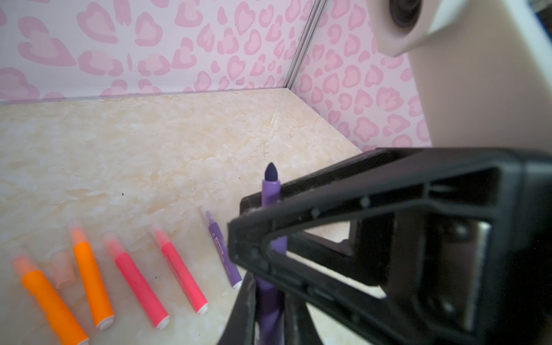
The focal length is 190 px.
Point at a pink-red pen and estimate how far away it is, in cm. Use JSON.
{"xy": [158, 314], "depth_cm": 22.1}
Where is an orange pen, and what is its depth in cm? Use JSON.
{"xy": [96, 293], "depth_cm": 21.3}
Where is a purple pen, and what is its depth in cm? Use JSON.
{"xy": [217, 237], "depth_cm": 30.3}
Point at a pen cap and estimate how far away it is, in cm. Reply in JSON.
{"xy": [112, 243], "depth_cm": 25.2}
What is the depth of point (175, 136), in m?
0.426
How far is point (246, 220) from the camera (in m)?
0.070
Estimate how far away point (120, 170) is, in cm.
33.1
